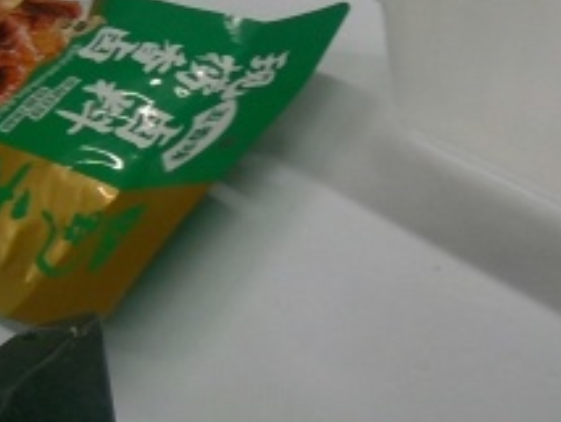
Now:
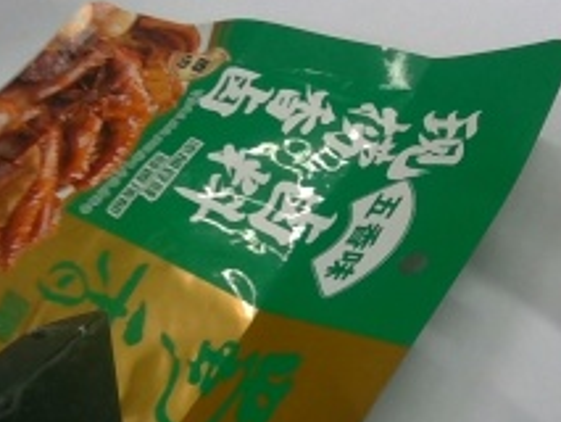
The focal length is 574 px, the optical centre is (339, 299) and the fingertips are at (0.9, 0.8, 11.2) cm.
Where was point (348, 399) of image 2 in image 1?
[173, 222]
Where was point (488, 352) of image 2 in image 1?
[289, 211]
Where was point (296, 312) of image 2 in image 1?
[146, 185]
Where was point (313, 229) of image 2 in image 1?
[164, 137]
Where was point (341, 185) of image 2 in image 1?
[188, 107]
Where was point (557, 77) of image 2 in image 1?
[336, 24]
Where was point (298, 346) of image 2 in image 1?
[143, 203]
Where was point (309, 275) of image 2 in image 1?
[158, 163]
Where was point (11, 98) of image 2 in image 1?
out of view
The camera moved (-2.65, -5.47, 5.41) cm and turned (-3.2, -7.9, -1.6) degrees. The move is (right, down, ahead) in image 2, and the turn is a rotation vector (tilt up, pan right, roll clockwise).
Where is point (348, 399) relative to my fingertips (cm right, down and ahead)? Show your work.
Same point in image 1: (173, 222)
Lens distortion: small
Corrected for the turn = (173, 222) rotated by (3.2, 7.9, 1.6) degrees = (257, 188)
Disparity in y = 188 - 399 = -211 px
Pixels from centre = 188 - 299 = -111 px
Depth = (focal length * move down - pixels from centre * move ahead) / disparity = (574 * (-5.47) - (-111) * 5.41) / (-211) = (-3139.78 - (-600.51)) / (-211) = -2539.27 / (-211) = 12.0 cm
Right of the camera = (x - centre x) * depth / focal length = (348 - 339) * 12.0 / 574 = 0.2 cm
Down from the camera = (y - centre y) * depth / focal length = (399 - 299) * 12.0 / 574 = 2.1 cm
From the fingertips = (right, down, depth) - fingertips = (0.2, 2.1, 12.0) - (0.9, 0.8, 11.2) = (-0.7, 1.3, 0.8) cm
Would the fingertips close on that exact spot? maybe
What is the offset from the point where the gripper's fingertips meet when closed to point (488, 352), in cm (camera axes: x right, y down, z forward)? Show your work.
Same point in image 1: (289, 211)
Lens distortion: small
Corrected for the turn = (289, 211) rotated by (3.2, 7.9, 1.6) degrees = (371, 178)
Disparity in y = 178 - 352 = -174 px
Pixels from centre = 178 - 299 = -121 px
Depth = (focal length * move down - pixels from centre * move ahead) / disparity = (574 * (-5.47) - (-121) * 5.41) / (-174) = (-3139.78 - (-654.61)) / (-174) = -2485.17 / (-174) = 14.3 cm
Right of the camera = (x - centre x) * depth / focal length = (488 - 339) * 14.3 / 574 = 3.7 cm
Down from the camera = (y - centre y) * depth / focal length = (352 - 299) * 14.3 / 574 = 1.3 cm
From the fingertips = (right, down, depth) - fingertips = (3.7, 1.3, 14.3) - (0.9, 0.8, 11.2) = (2.8, 0.5, 3.1) cm
Would the fingertips close on that exact spot? no
